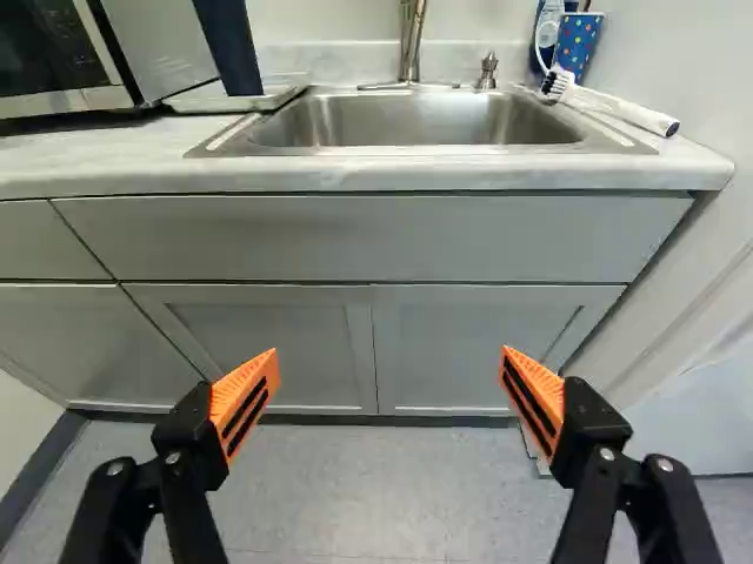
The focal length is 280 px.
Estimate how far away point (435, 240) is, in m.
0.42
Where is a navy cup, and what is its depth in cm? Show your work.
Position in the image: (230, 45)
Edge pixels: (211, 50), (252, 42)
Apparent size = √((252 - 211)² + (50 - 42)²) = 42 px
Physical size ≈ 7.7 cm
Distance = focal length · physical size / apparent size = 280 · 7.7 / 42 = 51.3 cm
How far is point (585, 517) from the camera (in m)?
0.08
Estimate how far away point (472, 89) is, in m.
0.69
